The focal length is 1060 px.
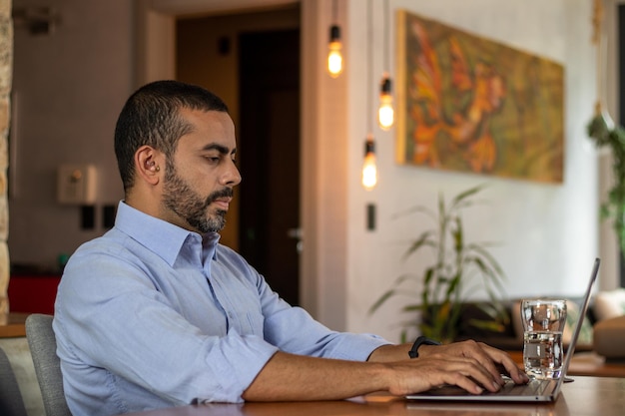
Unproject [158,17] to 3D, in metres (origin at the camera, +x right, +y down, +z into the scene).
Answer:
(-0.86, -1.07, 5.94)

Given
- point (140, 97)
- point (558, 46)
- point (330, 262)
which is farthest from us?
point (558, 46)

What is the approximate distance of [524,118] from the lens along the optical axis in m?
7.29

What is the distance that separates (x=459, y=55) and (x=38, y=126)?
2.56 m

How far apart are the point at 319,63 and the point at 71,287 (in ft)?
12.4

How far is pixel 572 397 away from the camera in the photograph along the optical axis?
1.70m

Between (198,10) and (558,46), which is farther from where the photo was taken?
(558,46)

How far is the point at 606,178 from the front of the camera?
8719mm

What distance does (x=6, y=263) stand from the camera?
3.26 m

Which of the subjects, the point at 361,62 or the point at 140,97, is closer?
the point at 140,97

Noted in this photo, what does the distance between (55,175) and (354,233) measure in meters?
1.89

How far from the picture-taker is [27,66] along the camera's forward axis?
250 inches

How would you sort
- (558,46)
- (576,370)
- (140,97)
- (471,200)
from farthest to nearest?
(558,46) → (471,200) → (576,370) → (140,97)

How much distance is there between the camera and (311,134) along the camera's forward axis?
5438 millimetres

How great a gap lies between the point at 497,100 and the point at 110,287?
547cm

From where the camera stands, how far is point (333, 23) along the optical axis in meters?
5.46

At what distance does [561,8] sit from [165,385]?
6.92 m

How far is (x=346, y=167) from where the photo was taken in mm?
5406

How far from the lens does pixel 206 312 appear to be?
1.92 m

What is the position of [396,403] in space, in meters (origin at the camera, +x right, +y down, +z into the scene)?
(0.13, 0.30, 1.63)

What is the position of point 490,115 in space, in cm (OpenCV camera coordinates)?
(114, -60, 680)

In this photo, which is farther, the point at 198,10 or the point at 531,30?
the point at 531,30

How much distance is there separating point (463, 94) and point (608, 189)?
272 cm
